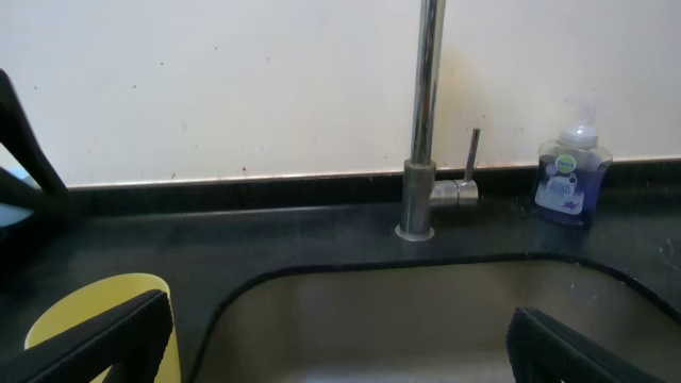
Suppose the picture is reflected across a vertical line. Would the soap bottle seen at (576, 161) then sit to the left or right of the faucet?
left

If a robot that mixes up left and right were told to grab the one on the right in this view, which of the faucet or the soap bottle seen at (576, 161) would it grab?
the faucet

